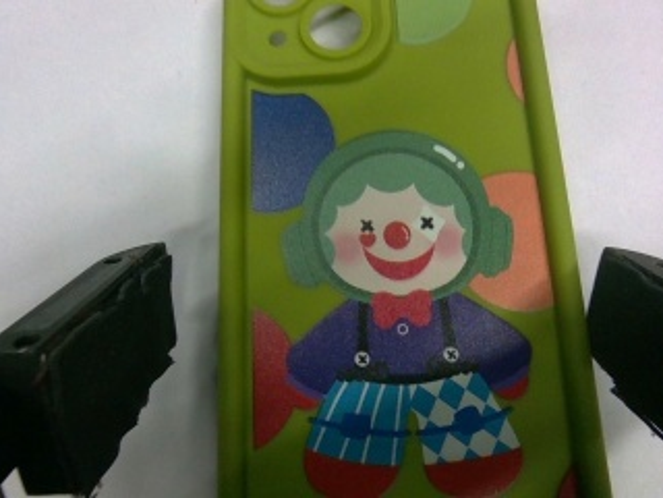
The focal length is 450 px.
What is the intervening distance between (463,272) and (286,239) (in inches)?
1.50

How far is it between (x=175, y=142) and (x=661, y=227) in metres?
0.120

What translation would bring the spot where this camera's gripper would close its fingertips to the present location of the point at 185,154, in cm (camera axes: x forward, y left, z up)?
(0.2, 4.8, 3.2)

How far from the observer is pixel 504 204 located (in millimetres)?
97

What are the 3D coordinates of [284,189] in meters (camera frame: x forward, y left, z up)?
(0.101, 0.010, 0.013)

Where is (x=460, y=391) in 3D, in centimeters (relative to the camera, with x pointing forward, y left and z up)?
(8.9, -2.6, -2.8)

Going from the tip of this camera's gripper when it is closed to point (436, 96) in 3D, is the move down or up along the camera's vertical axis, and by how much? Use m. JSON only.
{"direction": "up", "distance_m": 0.042}

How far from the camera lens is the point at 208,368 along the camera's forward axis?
0.342 feet

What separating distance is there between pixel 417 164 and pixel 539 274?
3.5 centimetres

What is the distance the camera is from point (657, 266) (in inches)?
2.93

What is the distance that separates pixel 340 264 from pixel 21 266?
0.265ft

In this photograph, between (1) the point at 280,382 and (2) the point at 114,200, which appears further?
(2) the point at 114,200

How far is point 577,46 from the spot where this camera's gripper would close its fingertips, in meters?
0.079

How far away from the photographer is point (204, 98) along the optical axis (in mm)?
118

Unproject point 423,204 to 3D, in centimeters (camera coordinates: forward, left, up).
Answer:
(9.7, -2.0, 1.0)

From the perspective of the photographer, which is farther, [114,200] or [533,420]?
[114,200]

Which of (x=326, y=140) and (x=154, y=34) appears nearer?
(x=326, y=140)

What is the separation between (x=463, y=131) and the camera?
100 mm

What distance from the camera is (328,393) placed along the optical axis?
0.300 feet

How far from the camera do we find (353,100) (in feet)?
0.341

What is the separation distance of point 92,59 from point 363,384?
0.111 meters

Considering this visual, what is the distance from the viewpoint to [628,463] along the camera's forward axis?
0.094 m

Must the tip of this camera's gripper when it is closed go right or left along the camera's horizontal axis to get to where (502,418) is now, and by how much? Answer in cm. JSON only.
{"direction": "right", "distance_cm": 2.3}

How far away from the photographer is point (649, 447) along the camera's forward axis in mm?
95
